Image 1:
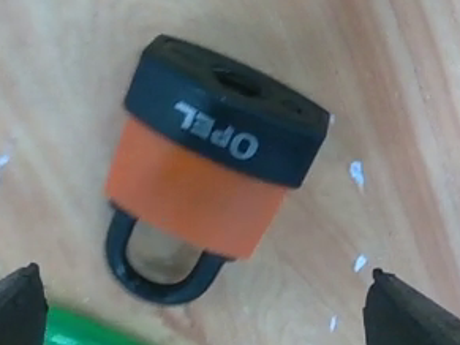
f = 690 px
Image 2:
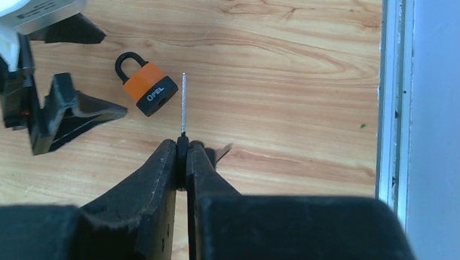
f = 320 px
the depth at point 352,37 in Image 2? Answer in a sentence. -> The image puts point 352,37 in Image 2 at a depth of 0.38 meters.
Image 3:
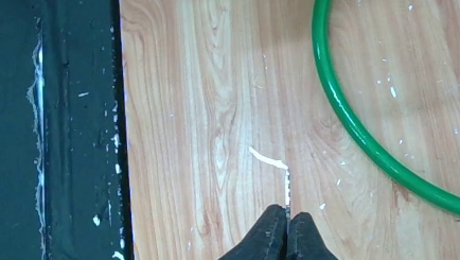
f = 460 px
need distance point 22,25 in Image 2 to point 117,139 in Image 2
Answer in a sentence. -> From point 22,25 in Image 2 to point 117,139 in Image 2 it is 0.20 meters.
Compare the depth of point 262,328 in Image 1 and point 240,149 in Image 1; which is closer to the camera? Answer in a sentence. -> Of the two, point 262,328 in Image 1 and point 240,149 in Image 1, the one nearest the camera is point 240,149 in Image 1.
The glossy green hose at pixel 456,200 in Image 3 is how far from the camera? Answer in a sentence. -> The image puts the glossy green hose at pixel 456,200 in Image 3 at a depth of 0.29 meters.
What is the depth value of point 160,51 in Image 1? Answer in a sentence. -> Relative to the camera, point 160,51 in Image 1 sits at a depth of 0.16 meters.
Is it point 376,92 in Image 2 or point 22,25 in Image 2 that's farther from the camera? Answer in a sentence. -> Out of point 376,92 in Image 2 and point 22,25 in Image 2, the one further from the camera is point 376,92 in Image 2.
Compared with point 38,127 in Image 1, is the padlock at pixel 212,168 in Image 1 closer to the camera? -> Yes
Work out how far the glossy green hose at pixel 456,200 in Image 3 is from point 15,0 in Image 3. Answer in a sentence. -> Point 15,0 in Image 3 lies at a distance from the glossy green hose at pixel 456,200 in Image 3 of about 0.40 meters.
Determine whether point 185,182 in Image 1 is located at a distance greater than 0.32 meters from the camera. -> No
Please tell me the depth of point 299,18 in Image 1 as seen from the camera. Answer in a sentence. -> From where the picture was taken, point 299,18 in Image 1 is about 0.17 meters away.
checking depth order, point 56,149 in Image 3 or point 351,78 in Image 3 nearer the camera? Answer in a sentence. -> Point 56,149 in Image 3 and point 351,78 in Image 3 differ in depth, and the closer of them is point 351,78 in Image 3.
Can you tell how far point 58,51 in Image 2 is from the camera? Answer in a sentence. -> The z-distance from the camera to point 58,51 in Image 2 is 0.35 meters.
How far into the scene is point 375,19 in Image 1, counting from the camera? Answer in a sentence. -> The camera is separated from point 375,19 in Image 1 by 0.16 meters.
